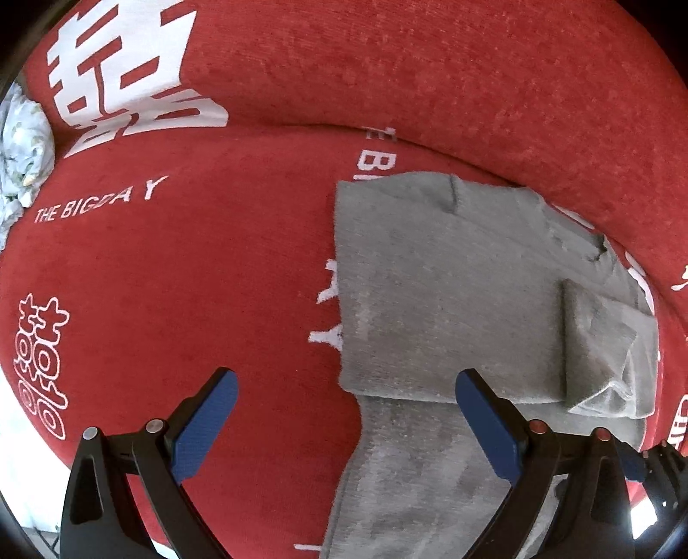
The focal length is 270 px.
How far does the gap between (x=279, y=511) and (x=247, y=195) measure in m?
0.273

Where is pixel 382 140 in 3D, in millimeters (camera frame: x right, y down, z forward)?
(39, -162, 248)

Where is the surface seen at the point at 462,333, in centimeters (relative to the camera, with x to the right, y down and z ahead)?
(9.1, 3.2, 18.8)

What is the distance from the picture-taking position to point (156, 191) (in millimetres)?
223

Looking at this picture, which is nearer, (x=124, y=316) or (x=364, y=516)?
(x=364, y=516)

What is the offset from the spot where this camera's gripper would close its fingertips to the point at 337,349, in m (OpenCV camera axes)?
(-0.005, 0.006, 0.055)

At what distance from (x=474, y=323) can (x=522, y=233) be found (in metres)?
0.126

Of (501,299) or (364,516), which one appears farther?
(501,299)

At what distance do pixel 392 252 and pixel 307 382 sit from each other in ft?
0.387

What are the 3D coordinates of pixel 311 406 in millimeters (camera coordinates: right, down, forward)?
(-24, 79, 172)

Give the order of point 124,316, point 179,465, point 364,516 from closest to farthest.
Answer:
1. point 179,465
2. point 364,516
3. point 124,316

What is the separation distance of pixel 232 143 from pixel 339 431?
304 millimetres

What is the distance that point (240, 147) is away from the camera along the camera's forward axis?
245 millimetres

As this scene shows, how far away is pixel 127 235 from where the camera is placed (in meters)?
0.209

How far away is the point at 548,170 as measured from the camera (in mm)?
181

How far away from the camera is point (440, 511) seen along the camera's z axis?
0.478 ft

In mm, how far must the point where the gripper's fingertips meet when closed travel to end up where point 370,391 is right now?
51

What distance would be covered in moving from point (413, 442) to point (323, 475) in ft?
0.225

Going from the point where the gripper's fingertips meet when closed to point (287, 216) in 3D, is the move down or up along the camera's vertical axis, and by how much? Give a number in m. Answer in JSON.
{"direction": "up", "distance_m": 0.101}

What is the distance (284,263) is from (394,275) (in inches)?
3.36

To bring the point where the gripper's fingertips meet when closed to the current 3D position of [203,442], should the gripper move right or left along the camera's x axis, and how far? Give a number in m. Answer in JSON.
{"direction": "left", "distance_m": 0.050}

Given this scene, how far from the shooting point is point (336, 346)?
7.34 inches

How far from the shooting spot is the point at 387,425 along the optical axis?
6.52 inches

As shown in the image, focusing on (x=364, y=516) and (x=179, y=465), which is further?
(x=364, y=516)

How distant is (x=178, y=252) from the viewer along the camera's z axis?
8.16 inches

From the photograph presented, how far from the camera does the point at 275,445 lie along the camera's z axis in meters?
0.163

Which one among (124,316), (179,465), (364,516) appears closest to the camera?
(179,465)
